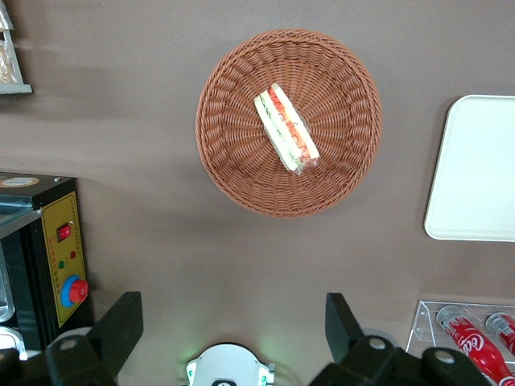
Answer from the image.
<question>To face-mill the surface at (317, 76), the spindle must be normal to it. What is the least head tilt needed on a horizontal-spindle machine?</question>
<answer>Around 83 deg.</answer>
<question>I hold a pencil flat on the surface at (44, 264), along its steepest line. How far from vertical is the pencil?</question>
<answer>Around 16 deg.</answer>
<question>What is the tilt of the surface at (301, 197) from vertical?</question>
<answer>Around 37 deg.</answer>
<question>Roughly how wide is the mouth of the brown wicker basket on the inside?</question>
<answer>Around 27.3 cm.</answer>
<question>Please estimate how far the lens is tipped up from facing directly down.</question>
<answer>Around 18 deg.</answer>
